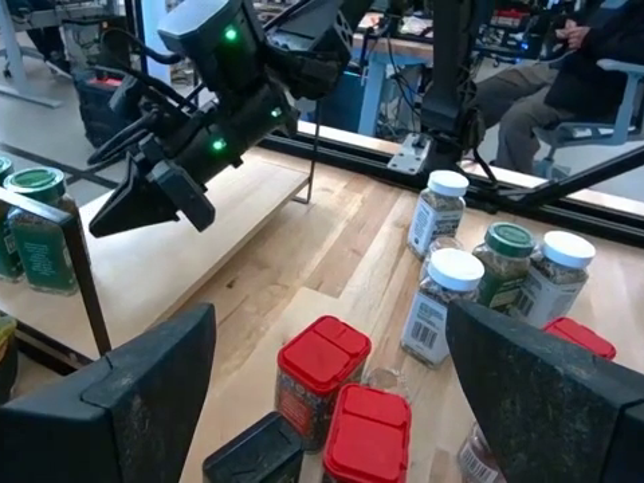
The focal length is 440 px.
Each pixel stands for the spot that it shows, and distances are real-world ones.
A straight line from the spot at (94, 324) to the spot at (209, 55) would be 0.22m long.
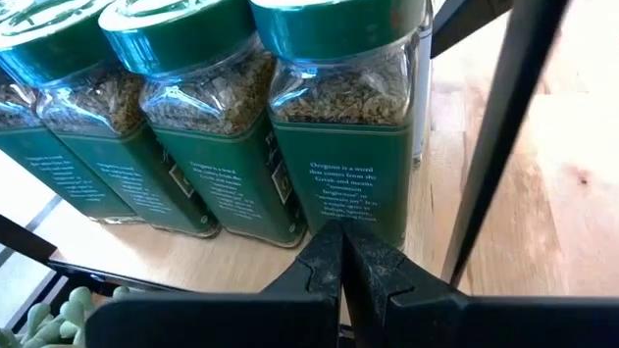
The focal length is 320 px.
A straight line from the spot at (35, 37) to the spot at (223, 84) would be 0.05m long.
